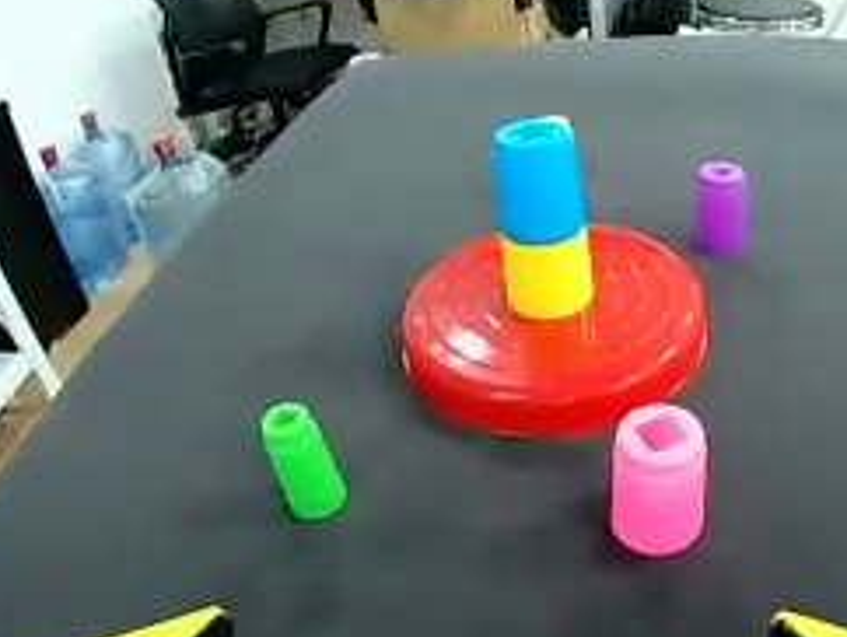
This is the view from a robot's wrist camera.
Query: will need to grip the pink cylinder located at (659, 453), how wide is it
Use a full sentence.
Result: The pink cylinder located at (659, 453) has a width of 36 millimeters.
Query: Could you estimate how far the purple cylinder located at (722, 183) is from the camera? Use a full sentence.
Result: The distance from the camera to the purple cylinder located at (722, 183) comes out to 439 millimeters.
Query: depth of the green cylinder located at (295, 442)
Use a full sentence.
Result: The green cylinder located at (295, 442) is at a depth of 317 millimeters.
